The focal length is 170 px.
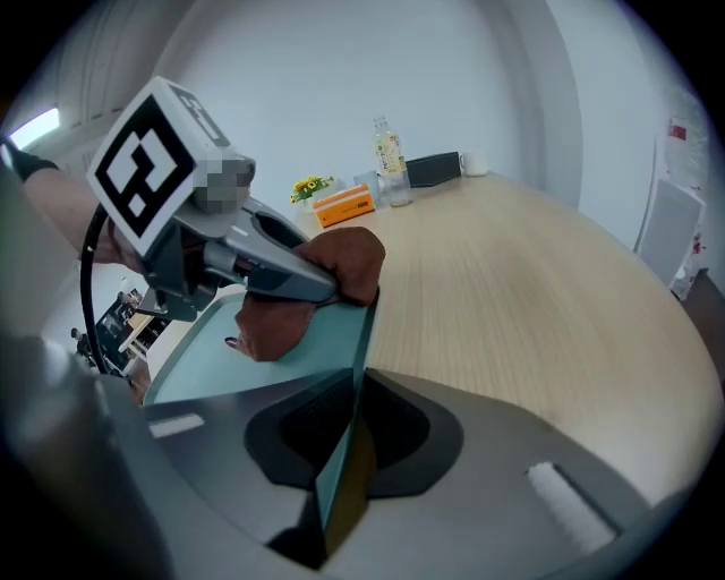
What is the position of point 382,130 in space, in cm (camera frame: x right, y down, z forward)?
(4.5, -35.0, 30.2)

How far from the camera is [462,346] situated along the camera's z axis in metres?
0.107

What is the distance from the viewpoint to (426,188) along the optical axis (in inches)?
19.68

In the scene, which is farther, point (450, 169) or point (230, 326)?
point (450, 169)

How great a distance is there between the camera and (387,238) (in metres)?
0.277

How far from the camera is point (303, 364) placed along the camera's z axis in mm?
137

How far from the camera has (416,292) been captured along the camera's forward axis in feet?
0.531

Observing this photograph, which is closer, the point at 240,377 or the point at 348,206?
the point at 240,377

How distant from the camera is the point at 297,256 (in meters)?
0.126

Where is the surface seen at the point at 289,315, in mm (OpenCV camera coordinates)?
(-61, 24, 136)

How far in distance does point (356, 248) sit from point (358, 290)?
0.038 metres

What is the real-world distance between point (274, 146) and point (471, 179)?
96.1 centimetres

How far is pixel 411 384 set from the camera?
0.269 ft

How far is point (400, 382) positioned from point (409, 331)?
0.051m

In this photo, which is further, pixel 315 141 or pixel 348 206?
pixel 315 141

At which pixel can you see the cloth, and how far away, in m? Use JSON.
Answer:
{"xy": [338, 264], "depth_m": 0.143}

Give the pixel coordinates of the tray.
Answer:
[202,359]

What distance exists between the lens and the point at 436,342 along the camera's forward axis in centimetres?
11.6

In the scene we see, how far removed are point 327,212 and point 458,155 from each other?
0.545 m
